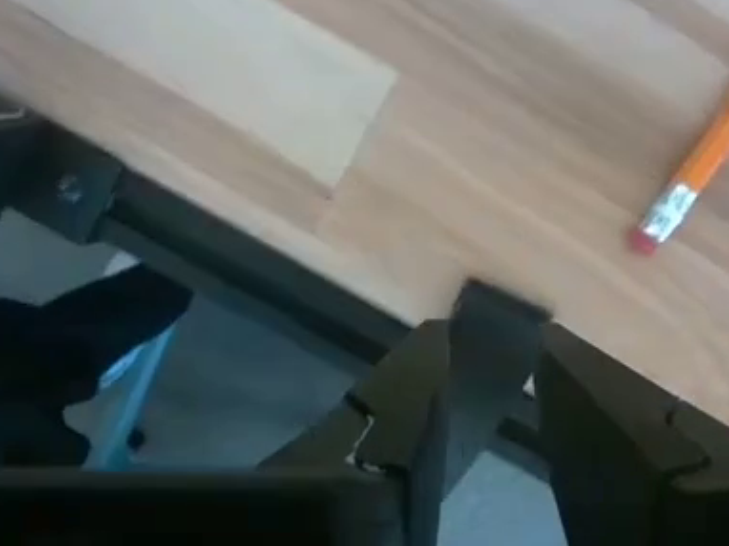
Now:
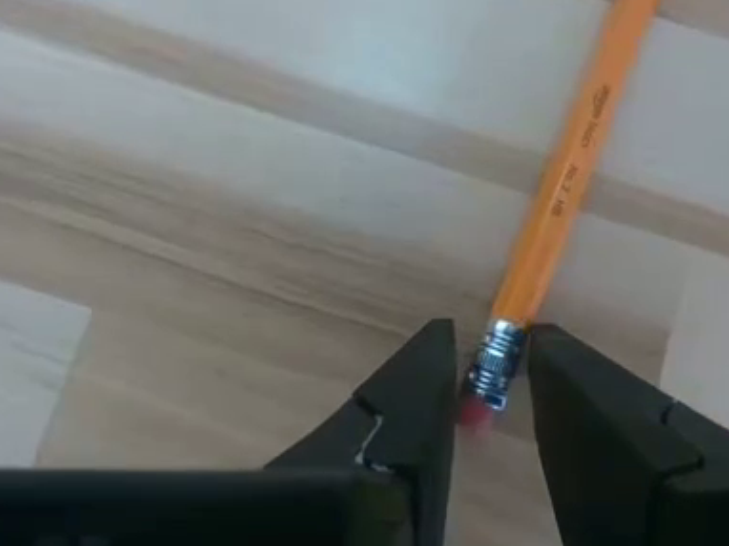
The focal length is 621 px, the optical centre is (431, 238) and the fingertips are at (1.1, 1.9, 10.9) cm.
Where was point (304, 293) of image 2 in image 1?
[546, 97]
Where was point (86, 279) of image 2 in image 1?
[397, 49]
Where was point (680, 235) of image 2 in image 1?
out of view
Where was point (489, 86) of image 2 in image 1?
out of view
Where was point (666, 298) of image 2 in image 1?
out of view
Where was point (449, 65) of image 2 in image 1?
out of view
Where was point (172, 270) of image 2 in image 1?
[458, 58]
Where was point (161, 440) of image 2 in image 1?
[430, 173]
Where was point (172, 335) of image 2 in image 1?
[450, 105]
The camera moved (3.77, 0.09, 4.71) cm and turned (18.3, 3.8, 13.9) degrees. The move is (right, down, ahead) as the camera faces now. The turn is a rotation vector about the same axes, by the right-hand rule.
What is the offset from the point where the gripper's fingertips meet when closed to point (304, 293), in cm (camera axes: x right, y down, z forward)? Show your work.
In image 1: (546, 97)
Lens distortion: small
Corrected for the turn = (546, 97) rotated by (-18.3, -3.8, -13.9) degrees = (489, 279)
Disparity in x = 489 - 304 = 185 px
Pixels from centre = 489 - 431 = 58 px
Depth = (focal length * move right - pixels from centre * move ahead) / disparity = (621 * 3.77 - 58 * 4.71) / 185 = (2341.17 - 273.18) / 185 = 2067.99 / 185 = 11.2 cm
Right of the camera = (x - centre x) * depth / focal length = (304 - 431) * 11.2 / 621 = -2.3 cm
Down from the camera = (y - centre y) * depth / focal length = (293 - 238) * 11.2 / 621 = 1.0 cm
From the fingertips = (right, down, depth) - fingertips = (-2.3, 1.0, 11.2) - (1.1, 1.9, 10.9) = (-3.4, -0.9, 0.3) cm
Between the fingers? maybe
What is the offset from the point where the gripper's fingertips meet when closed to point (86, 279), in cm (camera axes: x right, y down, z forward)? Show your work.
In image 1: (397, 49)
Lens distortion: small
Corrected for the turn = (397, 49) rotated by (-18.3, -3.8, -13.9) degrees = (338, 268)
Disparity in x = 338 - 86 = 252 px
Pixels from centre = 338 - 431 = -93 px
Depth = (focal length * move right - pixels from centre * move ahead) / disparity = (621 * 3.77 - (-93) * 4.71) / 252 = (2341.17 - (-438.03)) / 252 = 2779.2 / 252 = 11.0 cm
Right of the camera = (x - centre x) * depth / focal length = (86 - 431) * 11.0 / 621 = -6.1 cm
Down from the camera = (y - centre y) * depth / focal length = (279 - 238) * 11.0 / 621 = 0.7 cm
From the fingertips = (right, down, depth) - fingertips = (-6.1, 0.7, 11.0) - (1.1, 1.9, 10.9) = (-7.2, -1.2, 0.1) cm
Between the fingers? no
